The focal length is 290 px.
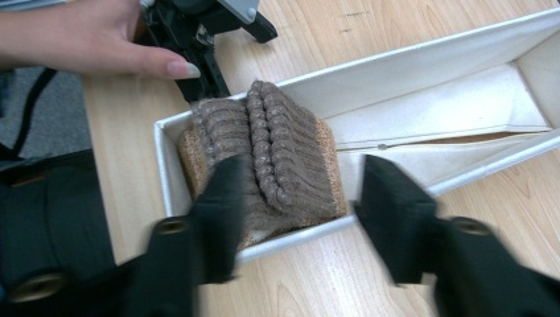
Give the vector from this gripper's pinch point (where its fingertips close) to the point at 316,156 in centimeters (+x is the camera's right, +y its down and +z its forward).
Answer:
(1.9, -0.8, 10.6)

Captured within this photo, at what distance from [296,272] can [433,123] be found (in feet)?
0.680

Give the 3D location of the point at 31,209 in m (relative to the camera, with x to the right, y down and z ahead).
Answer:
(-0.277, 0.057, 0.317)

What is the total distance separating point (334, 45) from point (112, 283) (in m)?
0.329

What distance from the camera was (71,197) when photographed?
0.328m

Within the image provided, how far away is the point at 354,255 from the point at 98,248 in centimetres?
26.2

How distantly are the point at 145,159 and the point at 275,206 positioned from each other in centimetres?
17.1

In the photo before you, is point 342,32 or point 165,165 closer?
point 165,165

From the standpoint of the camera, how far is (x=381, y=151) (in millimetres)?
288

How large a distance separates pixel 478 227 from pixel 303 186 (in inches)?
4.51

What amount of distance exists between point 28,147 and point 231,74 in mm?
897

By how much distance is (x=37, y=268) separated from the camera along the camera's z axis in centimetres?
29.3

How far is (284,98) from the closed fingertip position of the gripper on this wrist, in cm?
8.9

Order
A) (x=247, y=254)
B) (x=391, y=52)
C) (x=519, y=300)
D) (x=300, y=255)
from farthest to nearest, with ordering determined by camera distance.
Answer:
(x=300, y=255) > (x=391, y=52) > (x=247, y=254) > (x=519, y=300)

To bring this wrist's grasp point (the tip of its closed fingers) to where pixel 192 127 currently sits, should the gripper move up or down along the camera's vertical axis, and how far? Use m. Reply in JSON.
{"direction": "up", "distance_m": 0.028}

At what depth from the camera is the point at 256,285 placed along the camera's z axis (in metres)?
0.257

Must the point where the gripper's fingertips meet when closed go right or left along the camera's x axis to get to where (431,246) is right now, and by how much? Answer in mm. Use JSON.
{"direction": "right", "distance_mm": 30}

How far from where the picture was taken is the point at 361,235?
277 millimetres

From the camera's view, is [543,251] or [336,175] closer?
[336,175]

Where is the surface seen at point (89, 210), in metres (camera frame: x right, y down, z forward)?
(-0.210, 0.058, 0.315)

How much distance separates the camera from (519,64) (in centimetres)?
32.9

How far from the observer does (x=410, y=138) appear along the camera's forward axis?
294mm

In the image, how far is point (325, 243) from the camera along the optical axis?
0.272 m

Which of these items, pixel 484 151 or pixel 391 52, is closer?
pixel 391 52

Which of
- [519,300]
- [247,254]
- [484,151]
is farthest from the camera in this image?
[484,151]

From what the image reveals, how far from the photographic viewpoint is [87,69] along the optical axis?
9.03 inches

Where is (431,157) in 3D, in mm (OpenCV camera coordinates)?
(151, 0, 284)
